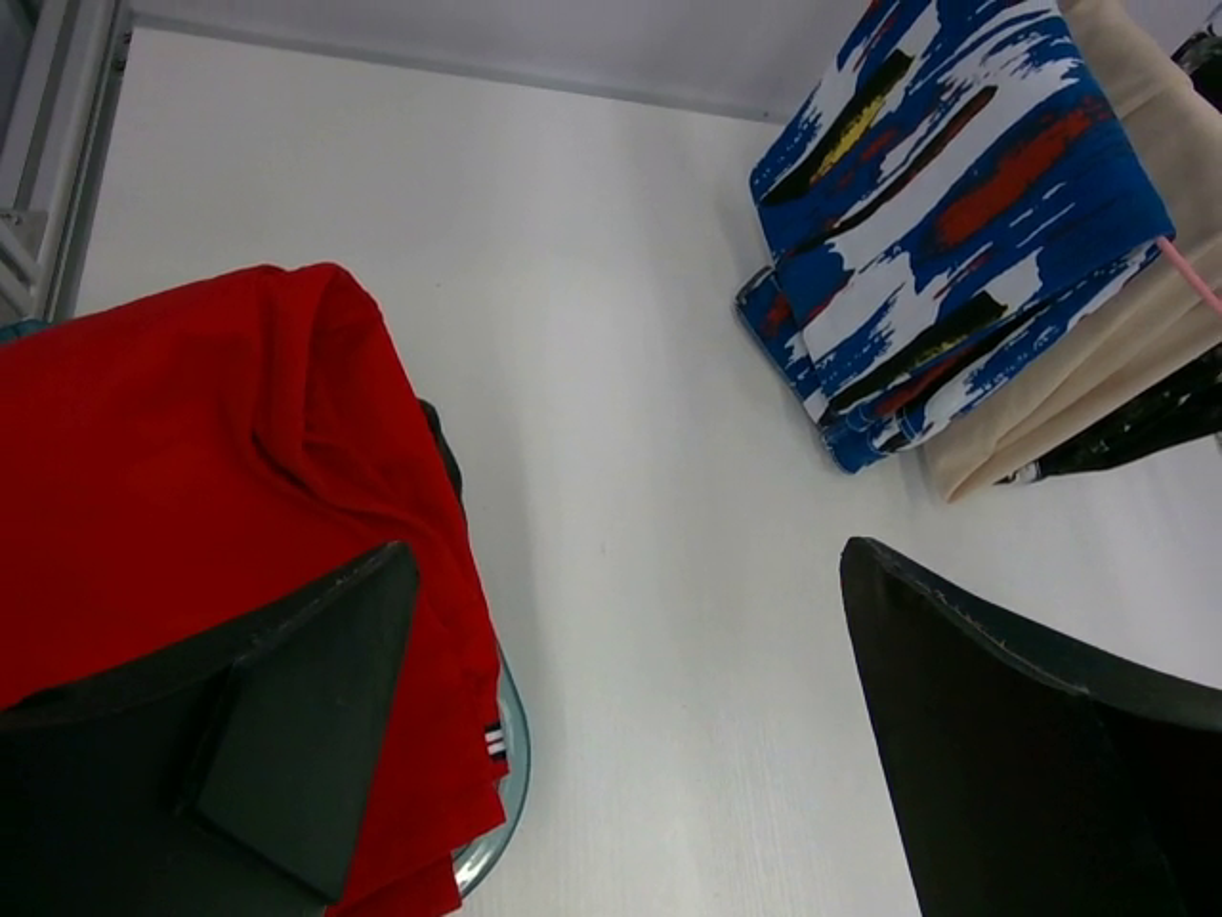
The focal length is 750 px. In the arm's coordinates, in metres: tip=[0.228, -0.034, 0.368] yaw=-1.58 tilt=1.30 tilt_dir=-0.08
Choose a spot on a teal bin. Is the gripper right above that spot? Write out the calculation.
Teal bin: at (516, 753)
Where the gripper would land: (497, 702)
Offset right in the image ≈ 0.012 m
Offset up in the image ≈ -0.025 m
Image right, in the arm's axes = (cos(yaw), sin(yaw)) = (cos(-1.58), sin(-1.58)) = (-0.009, -1.000)
Image up, in the arm's axes = (-sin(yaw), cos(yaw)) = (1.000, -0.009)
Move = offset right × image right + offset up × image up = 0.012 × (-0.009, -1.000) + (-0.025) × (1.000, -0.009) = (-0.025, -0.012) m
Goal = tip + move = (0.228, -0.034) + (-0.025, -0.012) = (0.203, -0.046) m
Distance to move = √((-0.025)² + (-0.012)²) = 0.028 m
Lined up (within 0.02 m)? 0.028 ≥ 0.02, so no
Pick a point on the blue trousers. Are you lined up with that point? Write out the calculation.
Blue trousers: at (955, 213)
Where the gripper would land: (497, 702)
Offset right in the image ≈ 0.232 m
Offset up in the image ≈ 0.265 m
Image right, in the arm's axes = (cos(yaw), sin(yaw)) = (cos(-1.58), sin(-1.58)) = (-0.009, -1.000)
Image up, in the arm's axes = (-sin(yaw), cos(yaw)) = (1.000, -0.009)
Move = offset right × image right + offset up × image up = 0.232 × (-0.009, -1.000) + 0.265 × (1.000, -0.009) = (0.263, -0.234) m
Goal = tip + move = (0.228, -0.034) + (0.263, -0.234) = (0.491, -0.268) m
Distance to move = √(0.263² + (-0.234)²) = 0.352 m
Lined up (within 0.02 m)? 0.352 ≥ 0.02, so no
